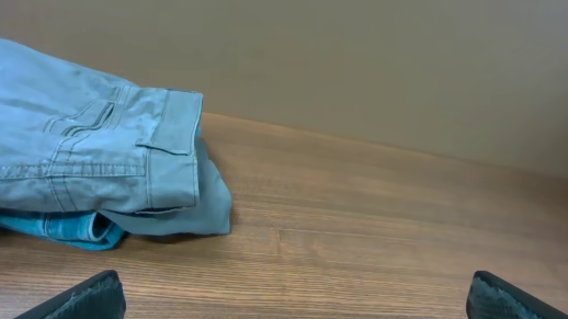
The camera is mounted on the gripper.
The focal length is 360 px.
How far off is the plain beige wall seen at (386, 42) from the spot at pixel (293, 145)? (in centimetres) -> 22.7 cm.
